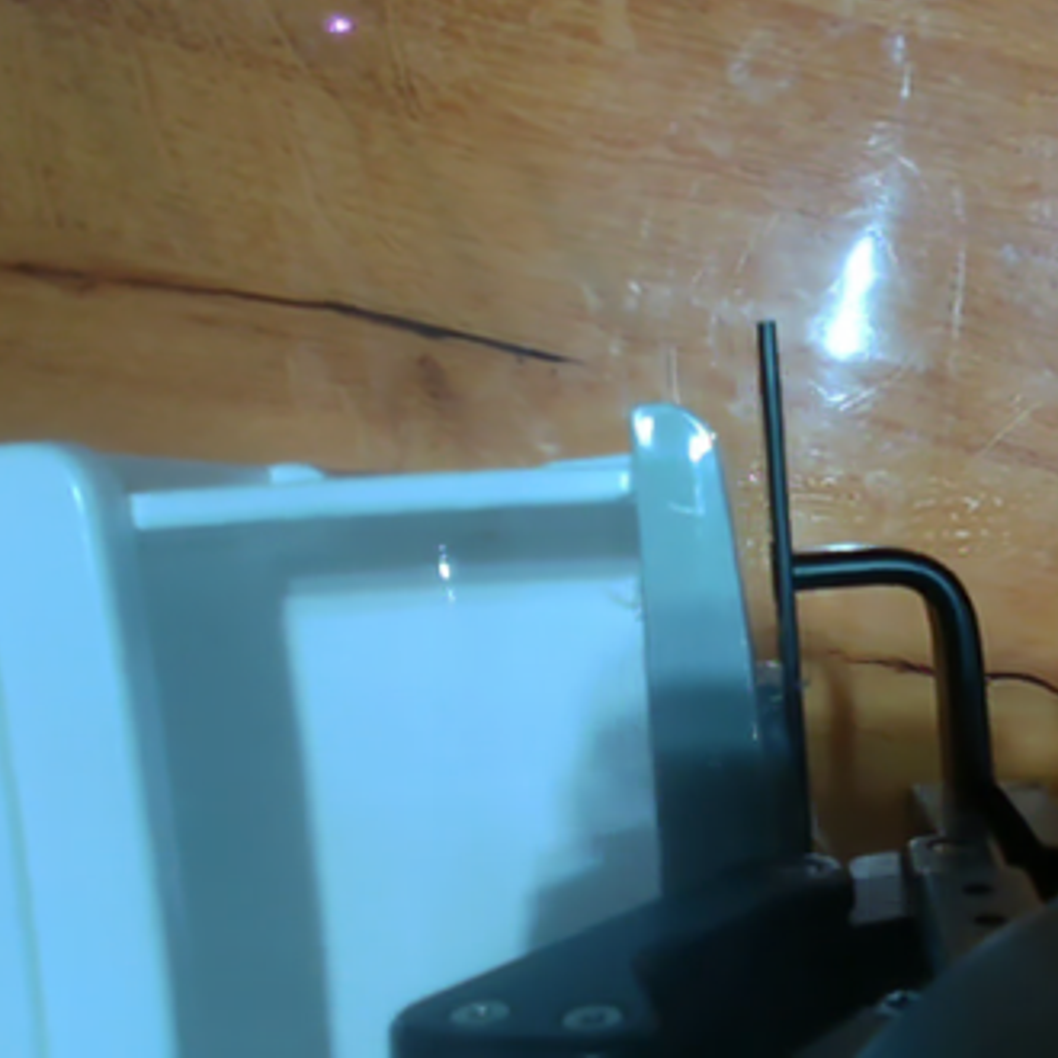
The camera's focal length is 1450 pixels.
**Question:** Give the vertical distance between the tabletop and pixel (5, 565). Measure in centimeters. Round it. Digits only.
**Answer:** 20

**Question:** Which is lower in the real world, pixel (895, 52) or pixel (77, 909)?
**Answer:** pixel (895, 52)

